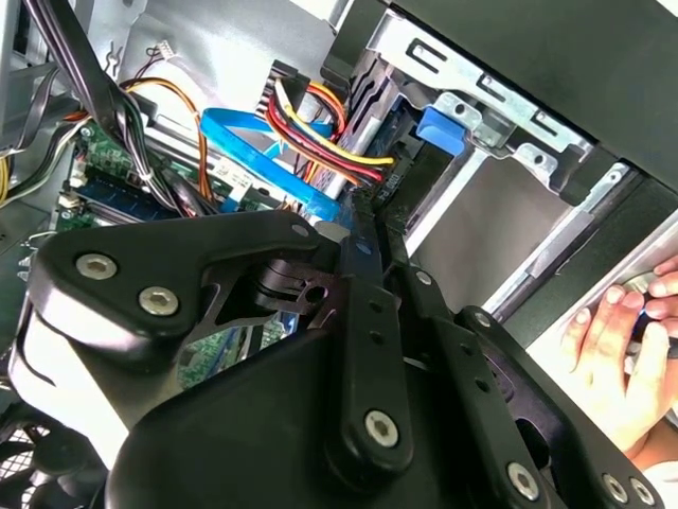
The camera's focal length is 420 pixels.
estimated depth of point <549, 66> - 0.122 meters
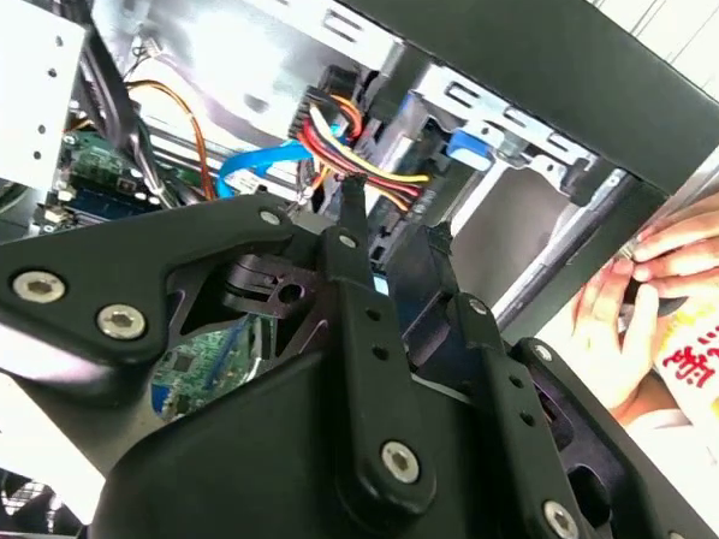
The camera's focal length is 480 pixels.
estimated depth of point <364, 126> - 0.242 meters
